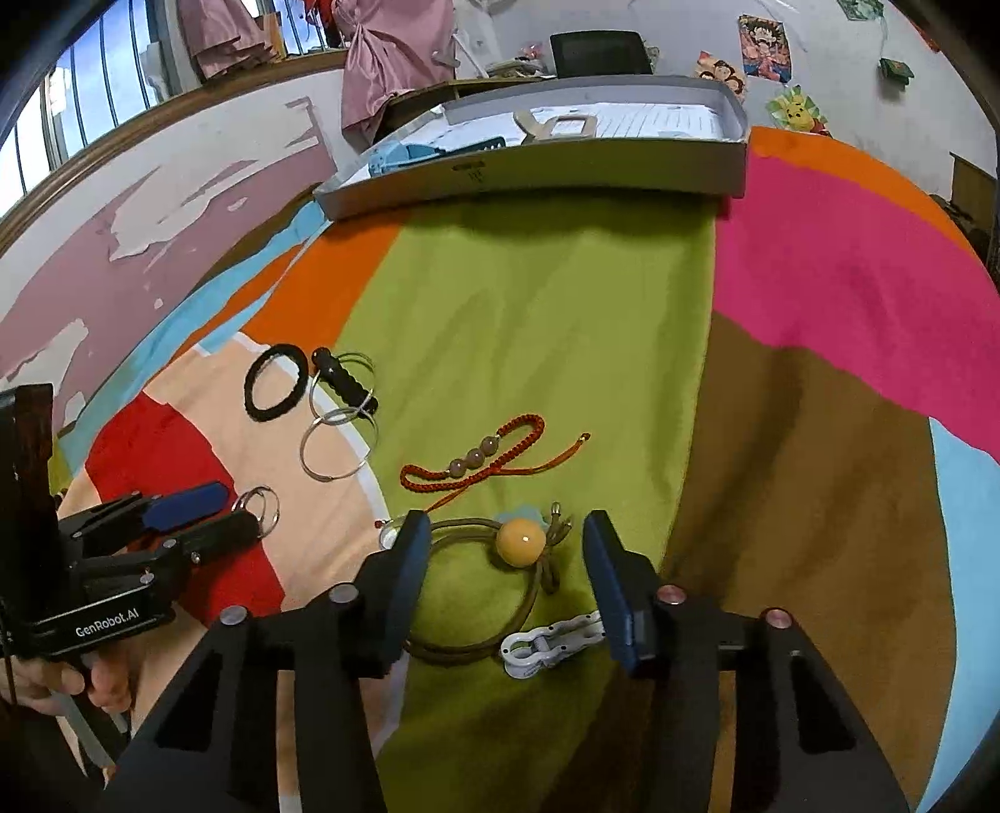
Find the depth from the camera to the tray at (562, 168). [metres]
0.178 m
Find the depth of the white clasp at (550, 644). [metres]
0.106 m
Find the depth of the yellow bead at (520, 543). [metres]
0.128 m
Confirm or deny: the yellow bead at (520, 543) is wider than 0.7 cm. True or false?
true
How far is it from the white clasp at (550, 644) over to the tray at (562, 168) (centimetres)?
22.3 cm
